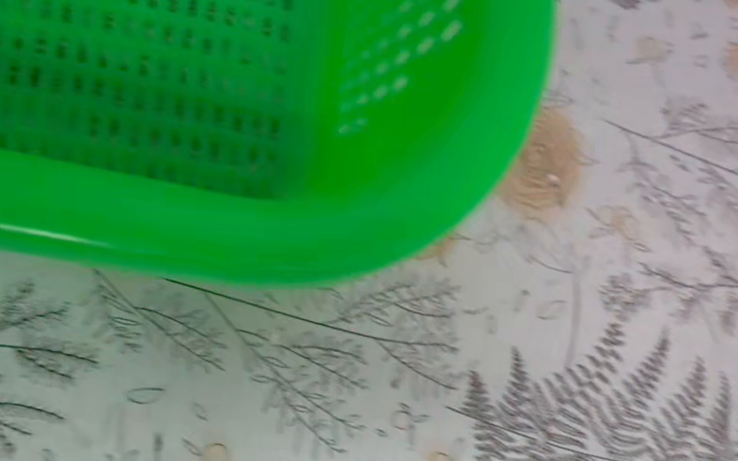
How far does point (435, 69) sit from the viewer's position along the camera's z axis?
0.17m

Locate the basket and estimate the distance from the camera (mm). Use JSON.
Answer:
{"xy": [129, 236], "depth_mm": 116}

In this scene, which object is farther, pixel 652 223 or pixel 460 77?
pixel 652 223

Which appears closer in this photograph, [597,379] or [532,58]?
[532,58]

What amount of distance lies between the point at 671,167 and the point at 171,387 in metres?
0.21

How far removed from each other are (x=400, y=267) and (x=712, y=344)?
0.13 metres

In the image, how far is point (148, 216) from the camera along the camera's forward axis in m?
0.12

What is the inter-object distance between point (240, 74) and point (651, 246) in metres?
0.17

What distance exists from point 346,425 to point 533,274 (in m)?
0.09

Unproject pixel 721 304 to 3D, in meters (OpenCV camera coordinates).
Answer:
(0.141, 0.030, 0.263)

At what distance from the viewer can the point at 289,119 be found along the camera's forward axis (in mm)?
232

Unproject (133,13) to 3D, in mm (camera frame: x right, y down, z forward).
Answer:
(-82, -68, 226)

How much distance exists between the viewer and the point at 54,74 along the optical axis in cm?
21.3

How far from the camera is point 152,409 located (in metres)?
0.19

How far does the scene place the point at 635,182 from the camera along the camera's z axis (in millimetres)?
268

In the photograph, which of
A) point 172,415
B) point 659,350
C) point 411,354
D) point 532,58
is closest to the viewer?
point 532,58

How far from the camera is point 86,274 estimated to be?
19.7 centimetres

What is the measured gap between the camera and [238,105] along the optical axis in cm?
22.8
